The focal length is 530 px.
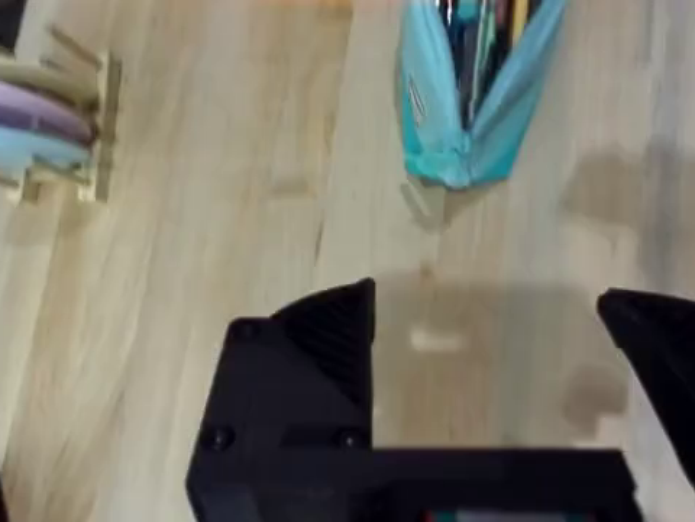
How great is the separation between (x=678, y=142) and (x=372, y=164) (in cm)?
21.8

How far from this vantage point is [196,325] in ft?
1.36

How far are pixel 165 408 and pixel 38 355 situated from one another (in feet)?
0.41

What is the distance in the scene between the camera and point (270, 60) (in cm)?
44.3

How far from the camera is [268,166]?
42.6cm

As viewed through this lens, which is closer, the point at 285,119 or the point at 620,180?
the point at 620,180

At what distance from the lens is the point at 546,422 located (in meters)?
0.35

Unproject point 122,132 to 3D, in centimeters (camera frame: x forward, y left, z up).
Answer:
(46.2, 19.3, 11.0)

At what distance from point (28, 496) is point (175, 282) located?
0.20 meters

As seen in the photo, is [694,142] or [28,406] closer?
[694,142]

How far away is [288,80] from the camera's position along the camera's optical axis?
1.429 feet

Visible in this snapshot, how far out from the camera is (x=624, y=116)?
37.2cm

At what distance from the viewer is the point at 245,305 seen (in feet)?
1.34

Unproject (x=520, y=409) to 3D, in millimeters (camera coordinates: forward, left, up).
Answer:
(352, -118, -101)

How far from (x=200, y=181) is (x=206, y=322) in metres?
0.12

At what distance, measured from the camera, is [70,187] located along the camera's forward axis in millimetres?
464

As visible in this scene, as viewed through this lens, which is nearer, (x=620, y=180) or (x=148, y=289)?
(x=620, y=180)

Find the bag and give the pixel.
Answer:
(468, 87)
